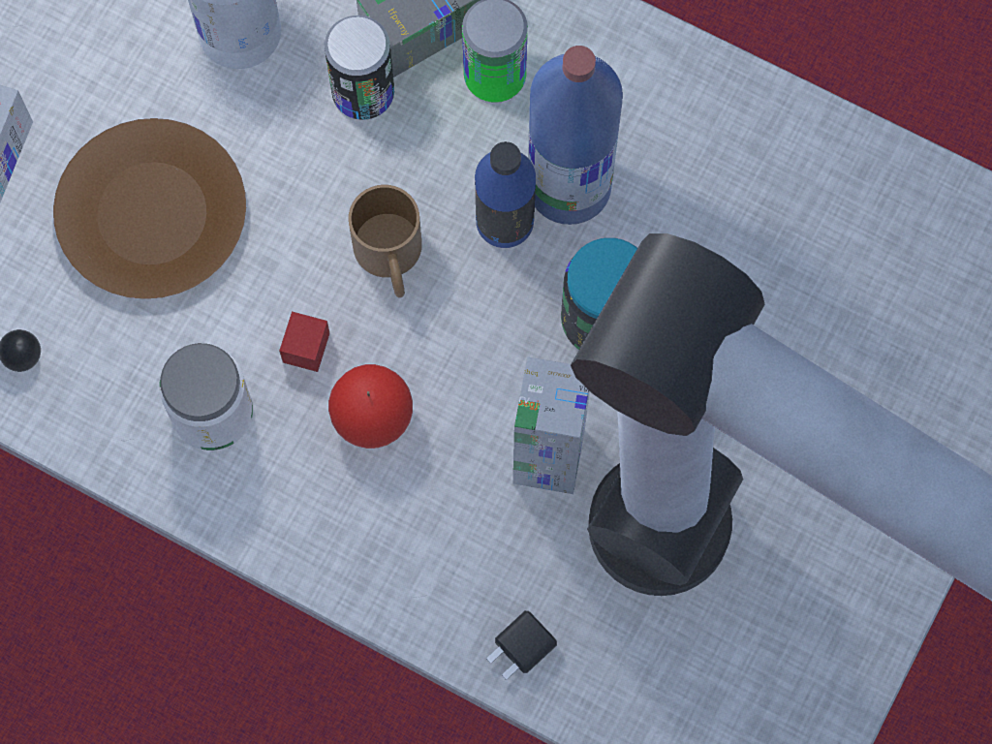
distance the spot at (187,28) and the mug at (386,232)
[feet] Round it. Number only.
1
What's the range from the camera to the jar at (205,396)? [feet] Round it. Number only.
8
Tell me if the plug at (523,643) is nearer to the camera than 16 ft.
yes
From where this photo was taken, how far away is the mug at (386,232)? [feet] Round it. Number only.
8
